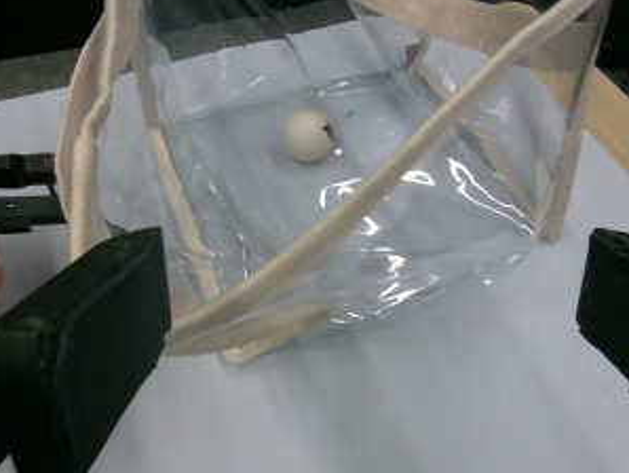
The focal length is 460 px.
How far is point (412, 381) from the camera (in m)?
0.276
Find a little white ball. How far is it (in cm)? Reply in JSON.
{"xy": [309, 140], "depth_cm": 36.4}
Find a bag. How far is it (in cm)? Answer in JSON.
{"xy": [336, 134], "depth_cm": 37.7}
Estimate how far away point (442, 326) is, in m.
0.296
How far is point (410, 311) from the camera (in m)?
0.299
